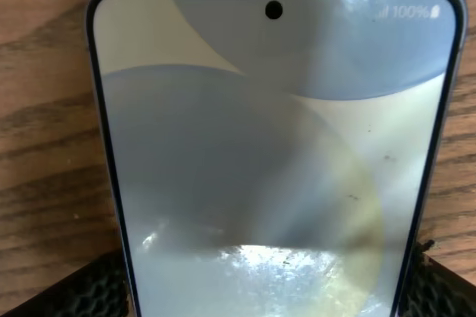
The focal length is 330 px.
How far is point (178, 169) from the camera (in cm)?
7.4
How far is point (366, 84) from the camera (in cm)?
6.6
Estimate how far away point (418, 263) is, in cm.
8.7
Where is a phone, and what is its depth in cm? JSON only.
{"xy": [270, 124], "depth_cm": 7.0}
